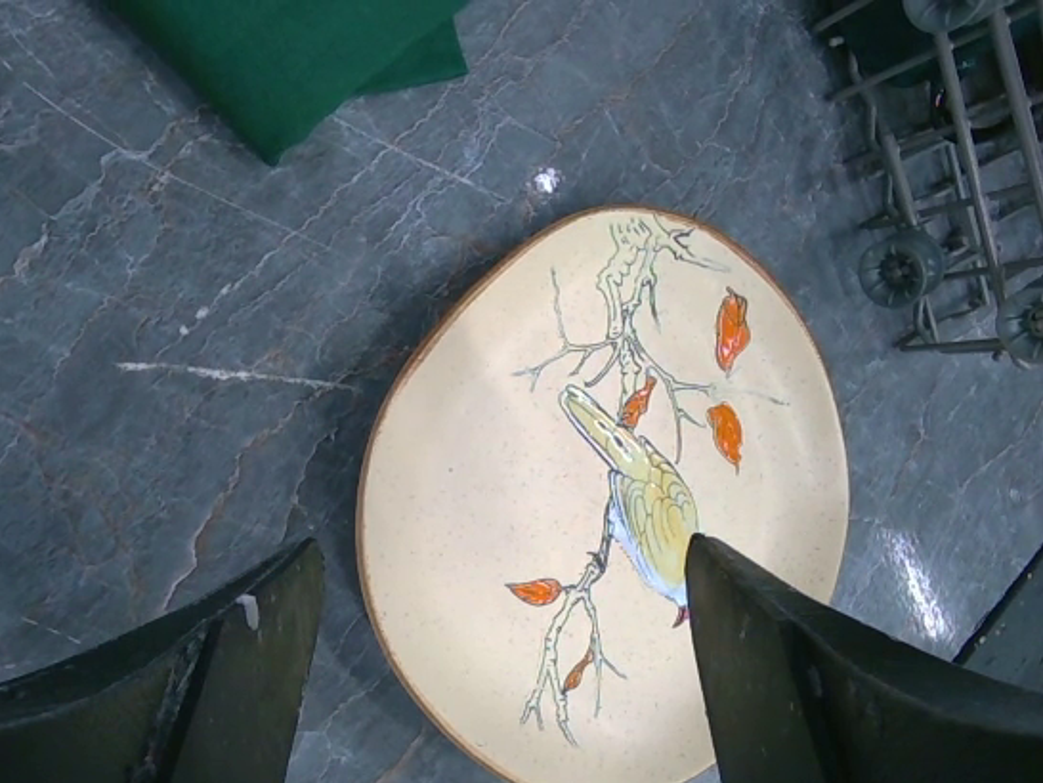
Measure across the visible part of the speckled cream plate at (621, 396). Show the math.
Actual size ≈ 19.5 cm
Edge pixels: (442, 729), (765, 274)
Apparent size = sqrt((765 - 442)^2 + (729 - 274)^2) = 558 px
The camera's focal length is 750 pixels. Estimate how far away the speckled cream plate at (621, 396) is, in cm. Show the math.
Depth = focal length * actual size / apparent size = 750 * 19.5 / 558 = 26.2 cm
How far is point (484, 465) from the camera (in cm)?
24.4
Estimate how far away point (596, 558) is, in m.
0.269
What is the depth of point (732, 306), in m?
0.281
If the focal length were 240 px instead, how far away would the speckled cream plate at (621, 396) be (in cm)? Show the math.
Depth = focal length * actual size / apparent size = 240 * 19.5 / 558 = 8.4 cm
